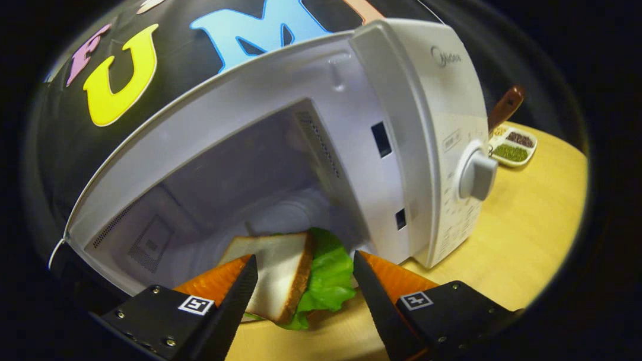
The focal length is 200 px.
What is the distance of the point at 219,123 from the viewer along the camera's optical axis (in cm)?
7.3

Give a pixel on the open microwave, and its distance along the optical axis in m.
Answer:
(337, 137), 0.098 m

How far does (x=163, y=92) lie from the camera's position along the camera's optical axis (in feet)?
0.934

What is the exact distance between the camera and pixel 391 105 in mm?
93

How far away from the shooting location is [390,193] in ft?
0.417

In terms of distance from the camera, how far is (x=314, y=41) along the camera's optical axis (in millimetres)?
70

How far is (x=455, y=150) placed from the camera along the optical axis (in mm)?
91

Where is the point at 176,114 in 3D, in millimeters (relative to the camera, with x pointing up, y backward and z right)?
(34, -63, -65)

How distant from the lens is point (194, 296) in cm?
6.2

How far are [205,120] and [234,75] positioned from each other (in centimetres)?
2.7

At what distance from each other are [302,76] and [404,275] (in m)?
0.140

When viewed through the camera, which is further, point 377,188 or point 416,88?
point 377,188

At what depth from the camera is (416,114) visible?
0.082m

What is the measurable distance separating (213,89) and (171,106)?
0.074 ft

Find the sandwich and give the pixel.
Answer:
(283,274)

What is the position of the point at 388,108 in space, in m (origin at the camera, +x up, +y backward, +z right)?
(0.045, -0.096, 0.039)

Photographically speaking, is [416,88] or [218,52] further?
[218,52]

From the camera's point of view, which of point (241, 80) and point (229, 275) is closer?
point (241, 80)

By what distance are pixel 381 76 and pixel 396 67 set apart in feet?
0.042
